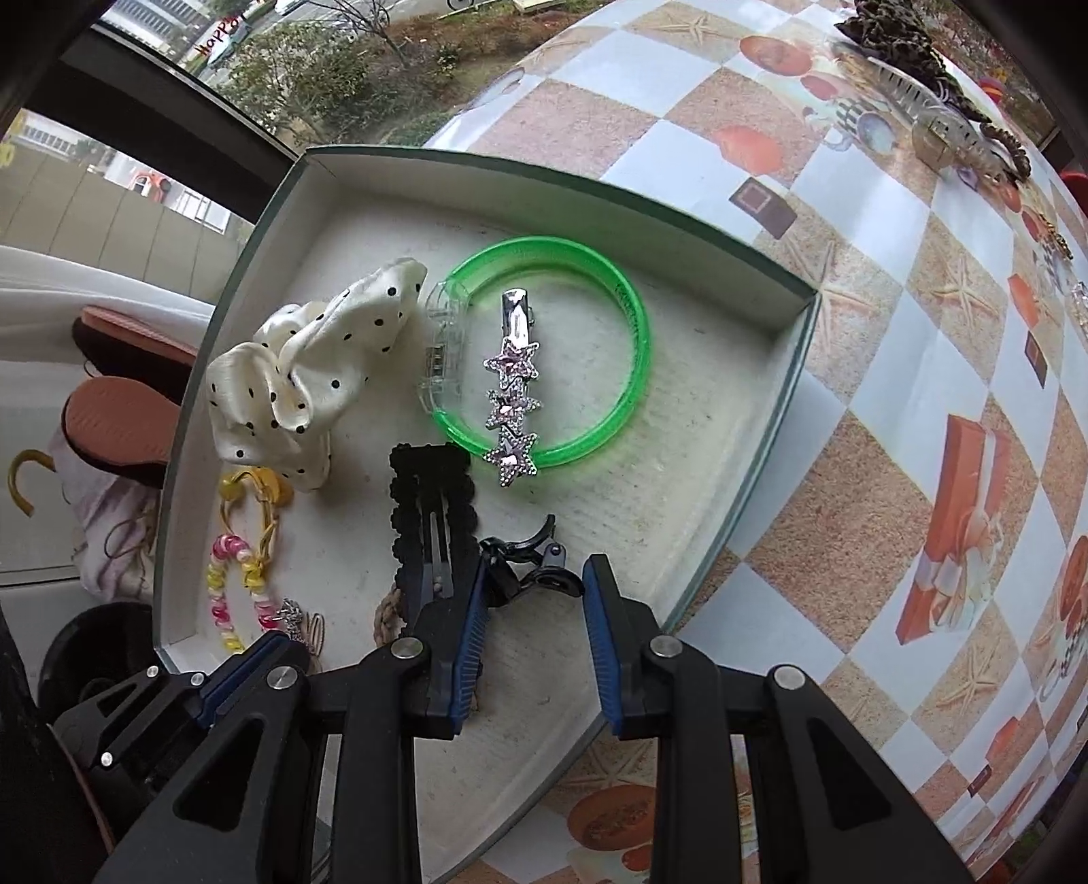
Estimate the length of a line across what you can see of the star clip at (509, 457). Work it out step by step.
Actual span ≈ 1.5 cm
Opposite edges: (509, 485), (510, 431)
Apparent span = √((510 − 509)² + (485 − 431)²) = 54 px
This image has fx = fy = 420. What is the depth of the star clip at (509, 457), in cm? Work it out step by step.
Distance from the camera = focal length × actual span ÷ apparent span = 420 × 1.5 ÷ 54 = 11.7 cm
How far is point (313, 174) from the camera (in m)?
0.14
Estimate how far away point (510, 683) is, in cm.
14.0
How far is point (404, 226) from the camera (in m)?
0.15
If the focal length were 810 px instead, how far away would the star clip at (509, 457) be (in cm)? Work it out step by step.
Distance from the camera = focal length × actual span ÷ apparent span = 810 × 1.5 ÷ 54 = 22.5 cm
